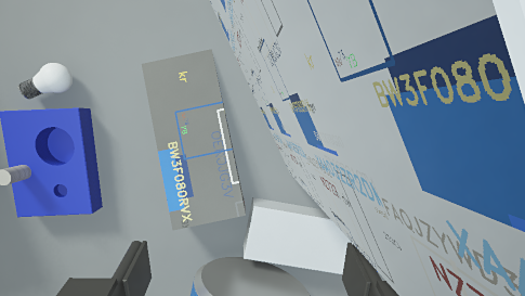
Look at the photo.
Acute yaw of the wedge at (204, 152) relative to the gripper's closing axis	78°
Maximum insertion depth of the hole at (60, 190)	0.6 cm
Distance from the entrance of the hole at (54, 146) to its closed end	1.5 cm
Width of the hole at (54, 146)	2.7 cm
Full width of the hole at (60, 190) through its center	1.0 cm
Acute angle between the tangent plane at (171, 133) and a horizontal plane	14°
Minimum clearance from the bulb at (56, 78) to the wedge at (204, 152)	4.9 cm
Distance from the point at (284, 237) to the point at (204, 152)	8.5 cm
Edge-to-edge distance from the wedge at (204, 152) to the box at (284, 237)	0.5 cm
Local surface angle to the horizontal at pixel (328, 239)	0°
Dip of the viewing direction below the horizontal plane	83°
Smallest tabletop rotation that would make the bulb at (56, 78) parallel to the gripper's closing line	22°
